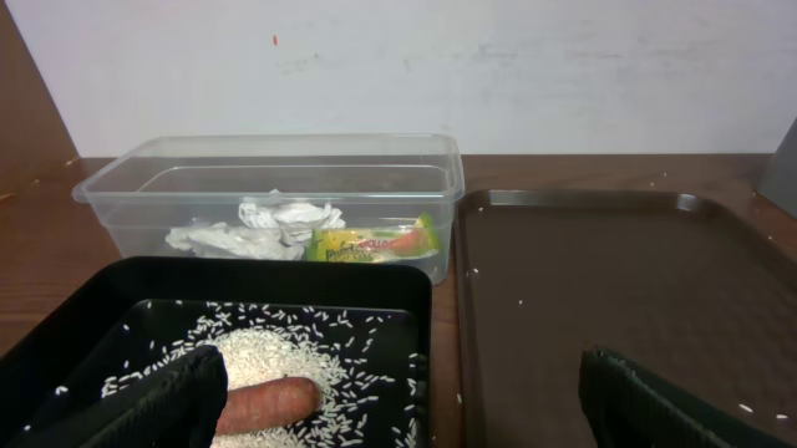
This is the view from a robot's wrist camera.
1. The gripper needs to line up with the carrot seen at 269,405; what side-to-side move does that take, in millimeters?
78 millimeters left, roughly.
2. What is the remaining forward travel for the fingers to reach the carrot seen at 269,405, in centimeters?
9.6 centimeters ahead.
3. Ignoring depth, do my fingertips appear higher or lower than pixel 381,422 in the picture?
In the picture, the fingertips appear higher than pixel 381,422.
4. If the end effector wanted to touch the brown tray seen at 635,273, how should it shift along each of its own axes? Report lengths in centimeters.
In the gripper's own frame, the offset from the fingertips to the brown tray seen at 635,273 is 21.7 centimeters right, 13.2 centimeters down and 24.5 centimeters forward.
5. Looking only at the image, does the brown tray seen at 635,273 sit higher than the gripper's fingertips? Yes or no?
Yes.
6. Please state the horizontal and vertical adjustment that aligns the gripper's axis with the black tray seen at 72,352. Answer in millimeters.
To line the gripper up with the black tray seen at 72,352 in its own frame, it should move 240 millimeters left and 141 millimeters down.
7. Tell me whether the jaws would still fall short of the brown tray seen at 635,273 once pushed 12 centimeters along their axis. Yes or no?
yes
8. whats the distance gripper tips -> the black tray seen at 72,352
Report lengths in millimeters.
Estimated at 317 millimeters.
